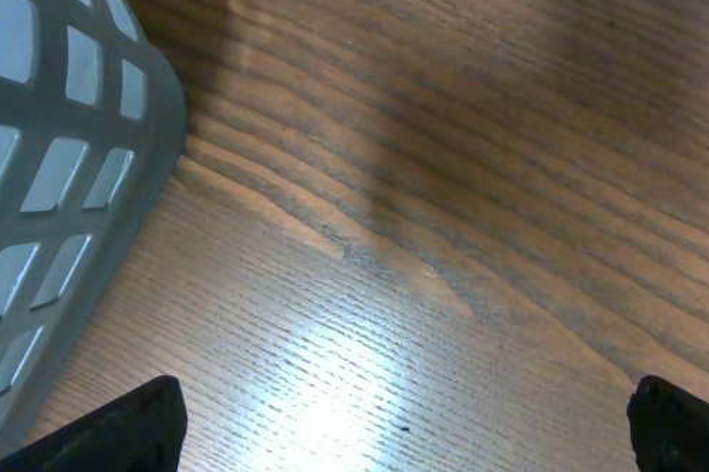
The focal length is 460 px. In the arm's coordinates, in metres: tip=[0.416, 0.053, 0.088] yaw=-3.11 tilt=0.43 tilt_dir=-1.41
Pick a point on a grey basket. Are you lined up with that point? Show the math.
Grey basket: pixel (66, 98)
Where the gripper would land: (416, 314)
Error right in the image ≈ -0.090 m
Error up in the image ≈ 0.070 m
Image right, in the arm's axes = (cos(yaw), sin(yaw)) = (cos(-3.11), sin(-3.11)) = (-1.000, -0.032)
Image up, in the arm's axes = (-sin(yaw), cos(yaw)) = (0.032, -1.000)
Move = error right · image right + error up · image up = -0.090 · (-1.000, -0.032) + 0.070 · (0.032, -1.000) = (0.092, -0.067) m
Goal = tip + move = (0.416, 0.053) + (0.092, -0.067) = (0.508, -0.014) m
Length of the move = √(0.092² + (-0.067)²) = 0.114 m
Lined up (within 0.02 m)? 0.114 ≥ 0.02, so no
